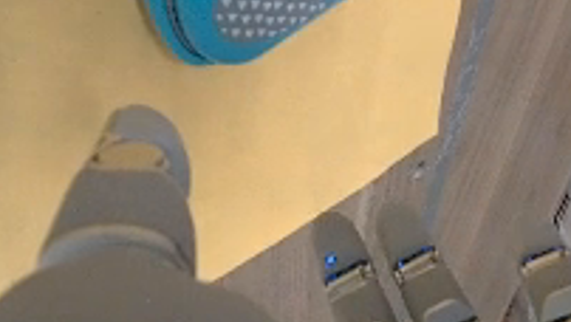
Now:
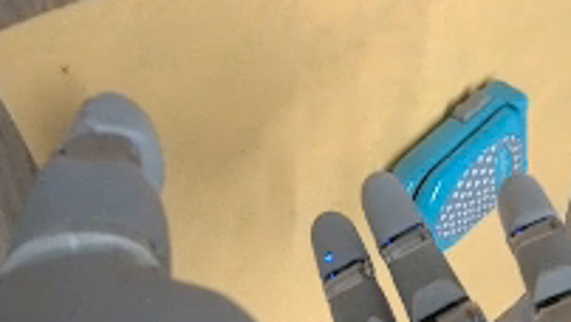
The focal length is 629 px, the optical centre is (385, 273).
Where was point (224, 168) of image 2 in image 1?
out of view
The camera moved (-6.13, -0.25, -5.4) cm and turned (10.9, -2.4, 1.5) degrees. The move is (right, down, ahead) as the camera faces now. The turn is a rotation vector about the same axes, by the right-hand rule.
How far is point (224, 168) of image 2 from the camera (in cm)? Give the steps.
Match in image 1: out of view, so can't triangulate
Depth by eye: about 23.4 cm
